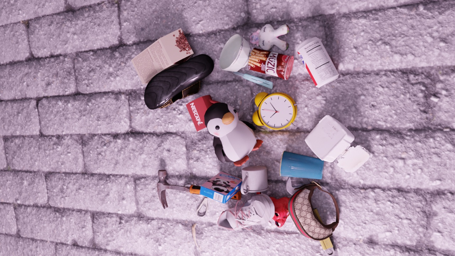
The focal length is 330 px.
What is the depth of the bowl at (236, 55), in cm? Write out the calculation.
Edge pixels: (235, 34), (235, 71)
Real span across the view ~ 11.5 cm
Apparent span = 71 - 34 = 37 px
Distance = focal length * real span / apparent span = 330 * 11.5 / 37 = 102.6 cm
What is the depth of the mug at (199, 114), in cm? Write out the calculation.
Edge pixels: (189, 115), (219, 102)
Real span across the view ~ 10.6 cm
Apparent span = sqrt((219 - 189)**2 + (115 - 102)**2) = 33 px
Distance = focal length * real span / apparent span = 330 * 10.6 / 33 = 106.0 cm
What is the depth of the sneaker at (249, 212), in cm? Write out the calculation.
Edge pixels: (217, 221), (274, 207)
Real span across the view ~ 18.3 cm
Apparent span = sqrt((274 - 217)**2 + (221 - 207)**2) = 59 px
Distance = focal length * real span / apparent span = 330 * 18.3 / 59 = 102.4 cm
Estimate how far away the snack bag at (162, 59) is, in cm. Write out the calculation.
Edge pixels: (136, 71), (187, 39)
Real span across the view ~ 20.3 cm
Apparent span = sqrt((187 - 136)**2 + (71 - 39)**2) = 60 px
Distance = focal length * real span / apparent span = 330 * 20.3 / 60 = 111.7 cm
